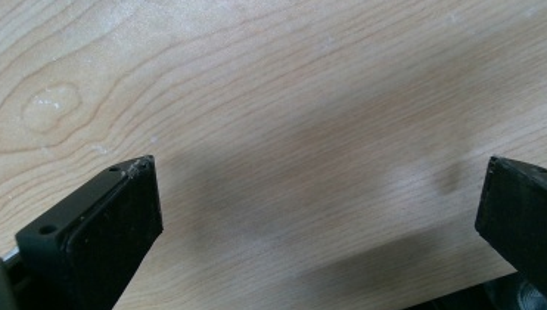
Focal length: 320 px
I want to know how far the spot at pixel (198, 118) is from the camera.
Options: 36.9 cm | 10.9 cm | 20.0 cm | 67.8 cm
10.9 cm
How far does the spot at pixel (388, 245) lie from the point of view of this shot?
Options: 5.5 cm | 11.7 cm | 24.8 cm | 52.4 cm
11.7 cm
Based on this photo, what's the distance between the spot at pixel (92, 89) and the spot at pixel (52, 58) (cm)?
1.5 cm.
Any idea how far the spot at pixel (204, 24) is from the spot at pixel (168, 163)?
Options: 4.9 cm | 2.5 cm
4.9 cm
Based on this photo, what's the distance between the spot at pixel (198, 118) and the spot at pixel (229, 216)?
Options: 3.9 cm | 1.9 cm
3.9 cm
